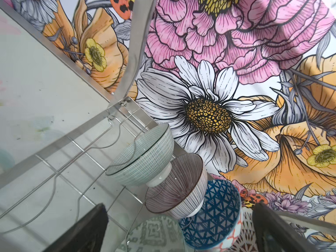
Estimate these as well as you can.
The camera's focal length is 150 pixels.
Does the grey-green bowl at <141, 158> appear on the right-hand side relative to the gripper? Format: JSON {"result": false}
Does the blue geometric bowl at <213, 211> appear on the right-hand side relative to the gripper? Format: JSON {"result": true}
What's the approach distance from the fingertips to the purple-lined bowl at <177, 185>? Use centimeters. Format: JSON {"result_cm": 14.1}
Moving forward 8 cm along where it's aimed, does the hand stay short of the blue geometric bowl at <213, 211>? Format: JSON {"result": true}
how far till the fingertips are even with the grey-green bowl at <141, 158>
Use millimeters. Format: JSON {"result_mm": 84}
